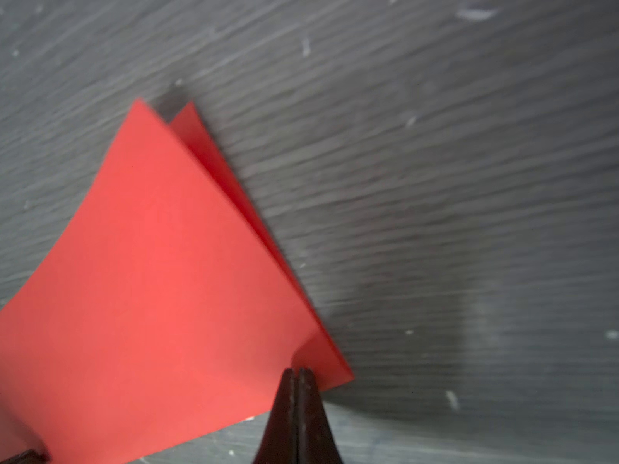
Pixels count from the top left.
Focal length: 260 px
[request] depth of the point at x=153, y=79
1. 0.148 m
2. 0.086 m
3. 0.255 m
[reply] 2
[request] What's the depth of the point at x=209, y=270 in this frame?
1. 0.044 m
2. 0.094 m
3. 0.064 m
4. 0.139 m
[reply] 2
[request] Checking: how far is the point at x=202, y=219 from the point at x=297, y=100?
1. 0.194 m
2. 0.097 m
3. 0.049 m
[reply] 3
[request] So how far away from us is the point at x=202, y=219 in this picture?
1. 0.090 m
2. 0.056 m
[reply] 1
